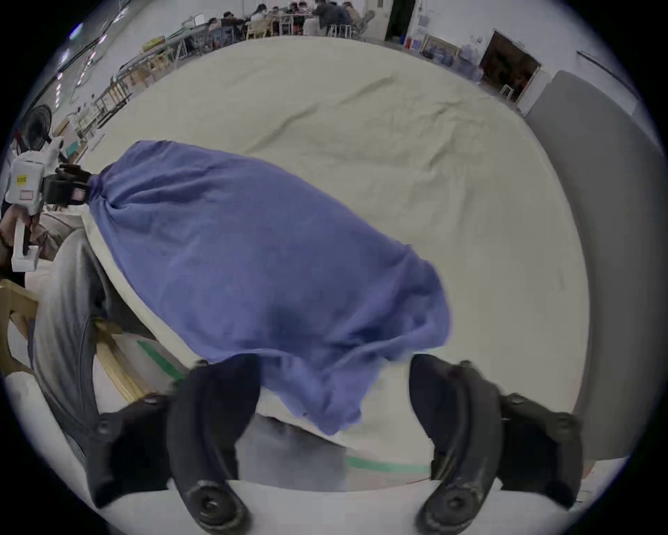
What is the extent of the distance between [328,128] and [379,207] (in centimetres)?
14.5

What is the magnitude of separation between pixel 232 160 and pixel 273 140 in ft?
0.19

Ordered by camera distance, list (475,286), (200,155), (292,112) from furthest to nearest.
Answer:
(292,112) → (200,155) → (475,286)

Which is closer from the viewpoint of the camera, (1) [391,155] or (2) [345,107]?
(1) [391,155]

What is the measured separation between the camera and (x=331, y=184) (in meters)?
0.19

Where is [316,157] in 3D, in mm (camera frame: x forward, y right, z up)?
(205, -20, 126)

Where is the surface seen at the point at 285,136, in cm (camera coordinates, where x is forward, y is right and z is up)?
(21.6, -6.3, 17.0)

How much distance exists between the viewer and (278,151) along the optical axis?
206 mm

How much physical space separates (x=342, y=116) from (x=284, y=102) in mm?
110

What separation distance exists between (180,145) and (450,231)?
401 millimetres

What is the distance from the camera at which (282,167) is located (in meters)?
0.20

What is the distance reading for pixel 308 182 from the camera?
0.635 ft

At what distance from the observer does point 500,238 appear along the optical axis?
0.19 meters

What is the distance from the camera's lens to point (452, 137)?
255 millimetres

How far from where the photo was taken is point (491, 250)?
18.4 centimetres

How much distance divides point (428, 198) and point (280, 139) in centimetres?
19.6

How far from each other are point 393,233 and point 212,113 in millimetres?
378

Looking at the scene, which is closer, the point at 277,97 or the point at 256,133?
the point at 256,133

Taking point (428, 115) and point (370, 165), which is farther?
point (428, 115)

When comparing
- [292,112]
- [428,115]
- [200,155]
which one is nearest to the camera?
[200,155]

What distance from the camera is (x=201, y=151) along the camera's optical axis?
0.672 ft

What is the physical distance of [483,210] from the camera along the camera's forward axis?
0.20 metres

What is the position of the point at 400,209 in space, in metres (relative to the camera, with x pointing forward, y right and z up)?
(0.189, 0.069, 0.060)
